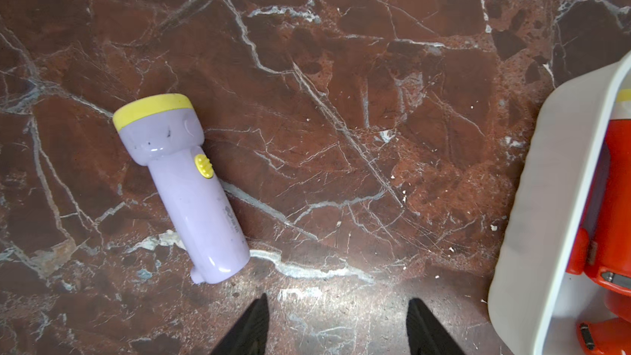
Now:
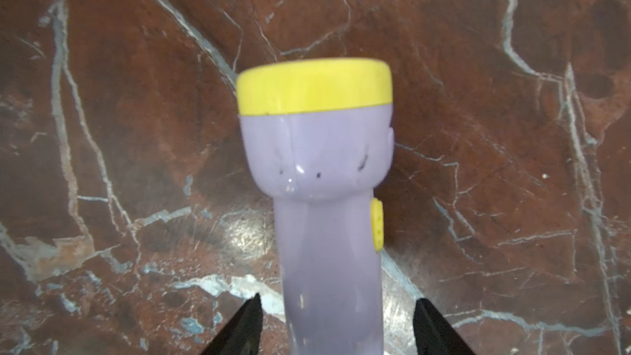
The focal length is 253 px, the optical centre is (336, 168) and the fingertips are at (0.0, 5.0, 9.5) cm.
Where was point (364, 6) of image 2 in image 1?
[182, 71]
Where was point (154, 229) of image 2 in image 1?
[107, 221]
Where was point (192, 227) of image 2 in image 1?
[128, 212]
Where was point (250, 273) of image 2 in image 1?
[168, 229]
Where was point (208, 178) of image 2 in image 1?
[129, 181]
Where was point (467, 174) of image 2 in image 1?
[267, 132]
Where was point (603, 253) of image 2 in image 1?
[359, 149]
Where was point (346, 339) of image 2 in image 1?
[199, 221]
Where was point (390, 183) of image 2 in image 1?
[228, 151]
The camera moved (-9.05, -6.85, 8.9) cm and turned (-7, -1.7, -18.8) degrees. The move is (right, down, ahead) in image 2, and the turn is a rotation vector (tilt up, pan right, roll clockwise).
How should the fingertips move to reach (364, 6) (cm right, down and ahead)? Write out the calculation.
Same point in image 1: (182, 71)
Lens distortion: small
Without the rotation = (182, 71) rotated by (7, 1.7, 18.8) degrees = (228, -11)
Disparity in x = 228 − 364 = -136 px
Pixels from centre = 228 − 336 = -108 px
Depth = (focal length × move right − pixels from centre × move ahead) ÷ disparity = (253 × (-9.05) − (-108) × 8.9) ÷ (-136) = (-2289.65 − (-961.2)) ÷ (-136) = -1328.45 ÷ (-136) = 9.8 cm
Right of the camera ≈ 1.1 cm
Down from the camera ≈ -5.9 cm
From the fingertips = (right, down, depth) − fingertips = (1.1, -5.9, 9.8) − (0.0, 5.0, 9.5) = (1.1, -10.9, 0.3) cm
Between the fingers? no
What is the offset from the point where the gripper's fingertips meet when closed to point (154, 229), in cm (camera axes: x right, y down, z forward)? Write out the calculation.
Same point in image 1: (107, 221)
Lens distortion: small
Without the rotation = (107, 221) rotated by (7, 1.7, 18.8) degrees = (120, 116)
Disparity in y = 116 − 229 = -113 px
Pixels from centre = 116 − 168 = -52 px
Depth = (focal length × move down − pixels from centre × move ahead) ÷ disparity = (253 × (-6.85) − (-52) × 8.9) ÷ (-113) = (-1733.05 − (-462.8)) ÷ (-113) = -1270.25 ÷ (-113) = 11.2 cm
Right of the camera ≈ -8.1 cm
Down from the camera ≈ 2.5 cm
From the fingertips = (right, down, depth) − fingertips = (-8.1, 2.5, 11.2) − (0.0, 5.0, 9.5) = (-8.1, -2.5, 1.7) cm
Between the fingers? no
